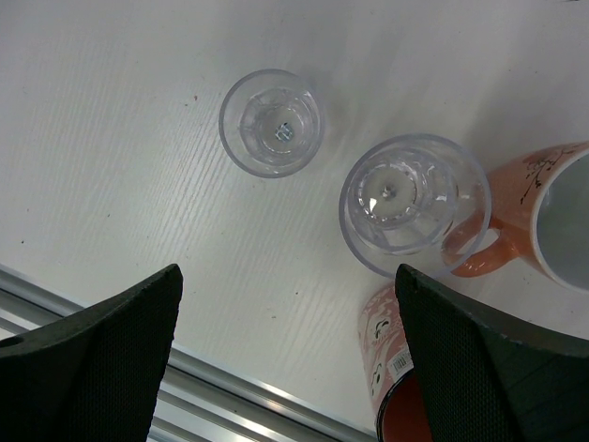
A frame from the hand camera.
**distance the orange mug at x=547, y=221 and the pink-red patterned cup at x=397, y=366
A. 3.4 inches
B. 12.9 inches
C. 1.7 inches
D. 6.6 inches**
D

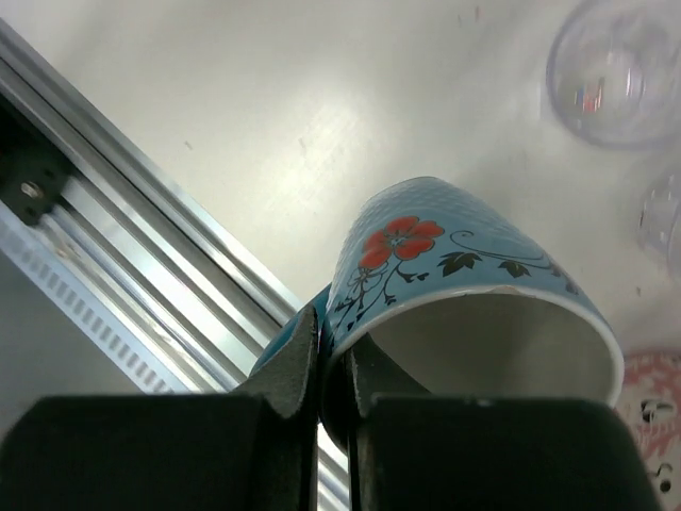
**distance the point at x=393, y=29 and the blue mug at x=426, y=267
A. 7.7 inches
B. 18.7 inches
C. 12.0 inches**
A

